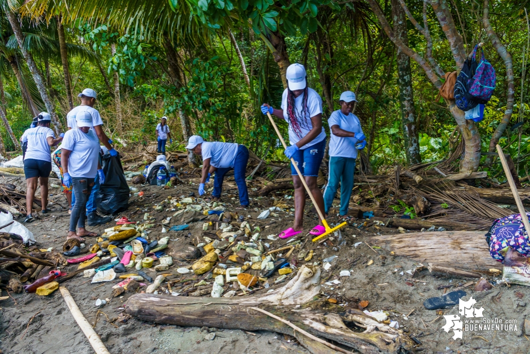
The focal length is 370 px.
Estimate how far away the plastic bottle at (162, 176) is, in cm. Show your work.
Edges: (162, 166), (161, 185)
True span ≈ 37.6 cm
Span in pixels = √((162 - 161)² + (185 - 166)²) = 19 px
Distance from the camera = focal length × true span / span in pixels = 370 × 37.6 / 19 = 732.2 cm
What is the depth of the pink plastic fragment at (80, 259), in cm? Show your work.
Edges: (67, 262), (96, 255)
True span ≈ 34.0 cm
Span in pixels = √((96 - 67)² + (262 - 255)²) = 30 px
Distance from the camera = focal length × true span / span in pixels = 370 × 34.0 / 30 = 419.3 cm
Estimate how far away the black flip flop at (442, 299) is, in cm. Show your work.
Edges: (424, 305), (466, 293)
True span ≈ 33.7 cm
Span in pixels = √((466 - 424)² + (305 - 293)²) = 44 px
Distance from the camera = focal length × true span / span in pixels = 370 × 33.7 / 44 = 283.4 cm
